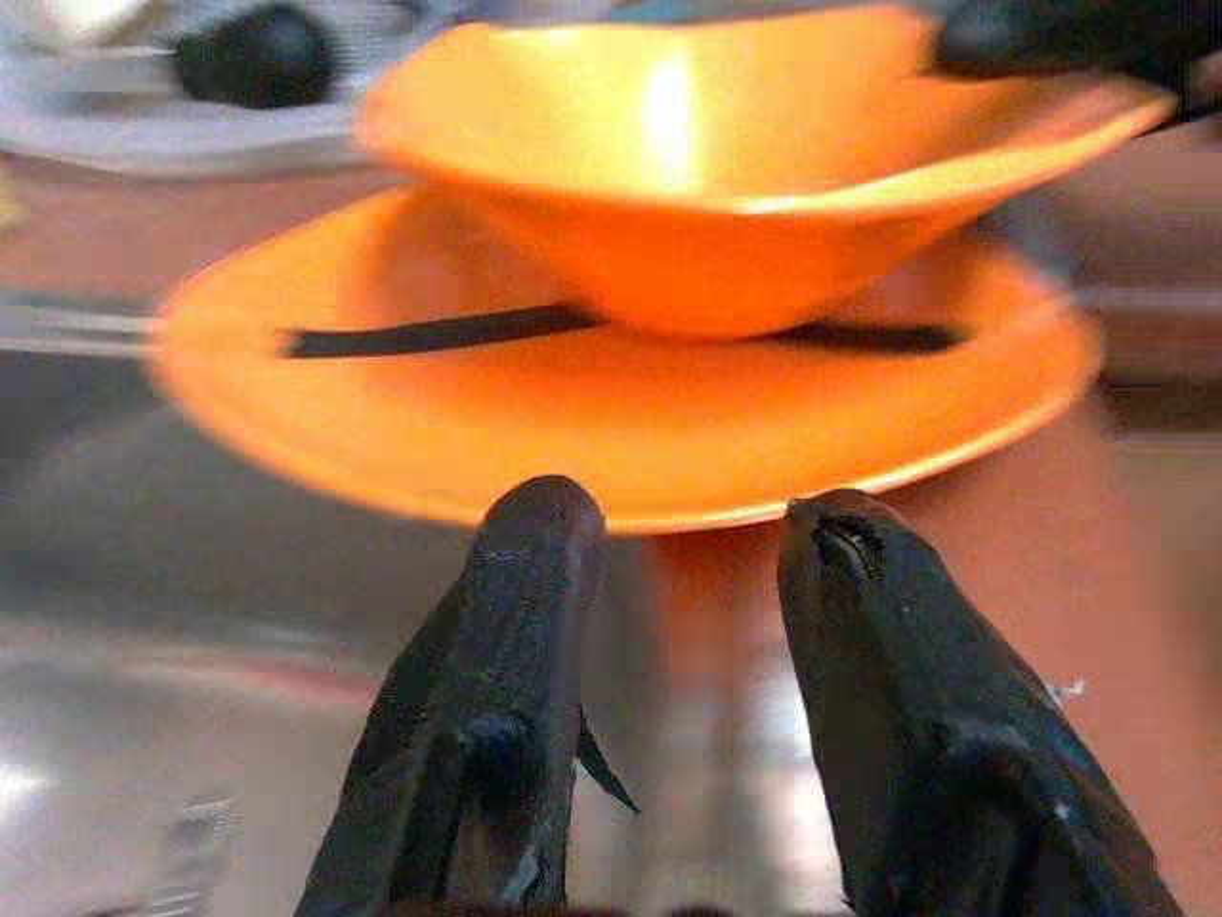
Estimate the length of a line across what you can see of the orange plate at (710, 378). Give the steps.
Actual size: about 20.1 cm
Opposite edges: (159, 334), (1063, 407)
Size in pixels = sqrt((1063 - 159)^2 + (407 - 334)^2) = 907 px
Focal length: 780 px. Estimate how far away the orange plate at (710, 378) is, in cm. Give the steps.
Distance = focal length * actual size / size in pixels = 780 * 20.1 / 907 = 17.3 cm
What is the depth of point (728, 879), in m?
0.11
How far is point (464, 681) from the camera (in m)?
0.06
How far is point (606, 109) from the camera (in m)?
0.26
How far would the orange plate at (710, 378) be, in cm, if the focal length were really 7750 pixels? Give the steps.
Distance = focal length * actual size / size in pixels = 7750 * 20.1 / 907 = 171.7 cm
